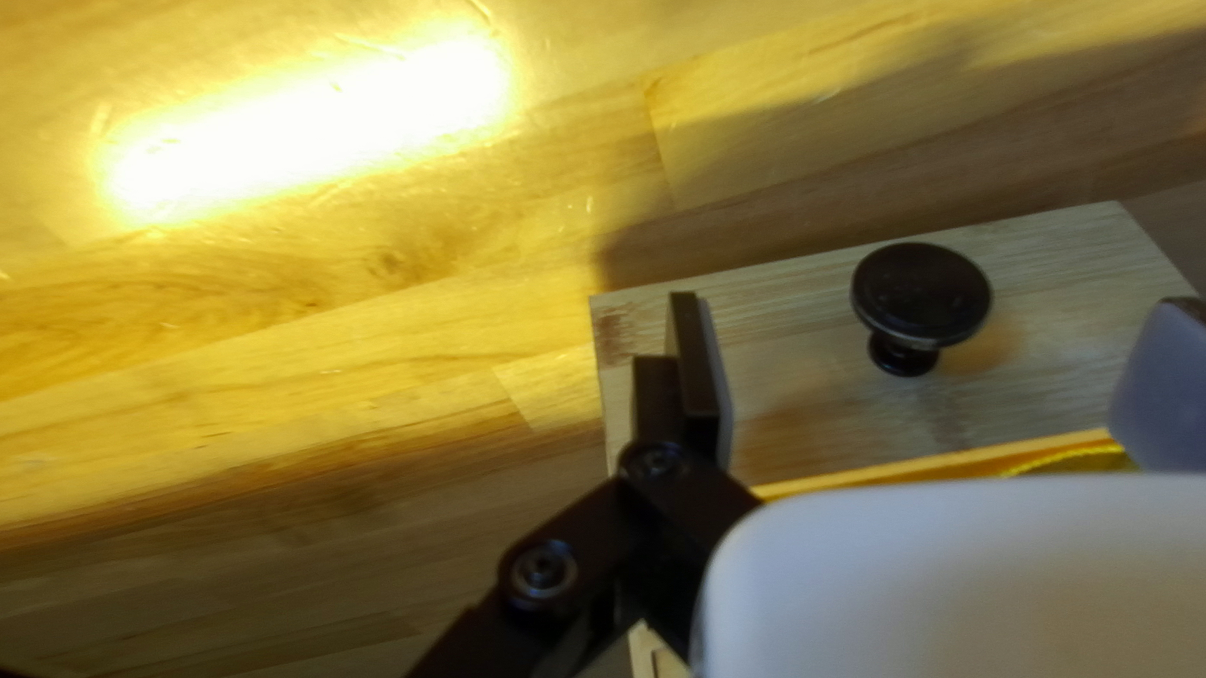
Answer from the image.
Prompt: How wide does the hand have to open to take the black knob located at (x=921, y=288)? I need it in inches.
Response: I'd say 1.2 inches.

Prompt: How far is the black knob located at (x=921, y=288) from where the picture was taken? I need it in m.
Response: Maybe 0.168 meters.

